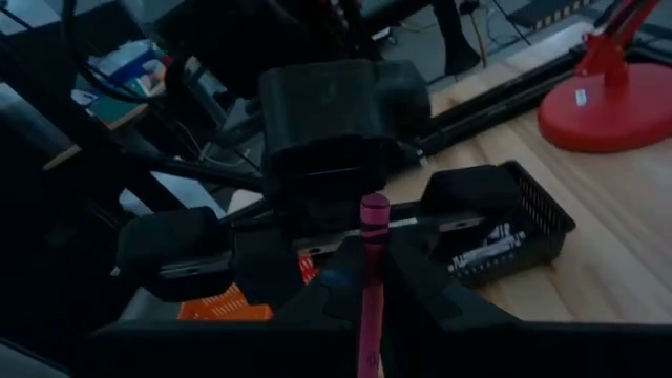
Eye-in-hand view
Suppose the image is cut down the middle and the two halves trade places. Would the part of the orange basket near column 227, row 306 then sit in the right-hand half?
yes
Would lifting the orange basket near column 227, row 306 straight up in the picture leave it on the left side of the image?
yes
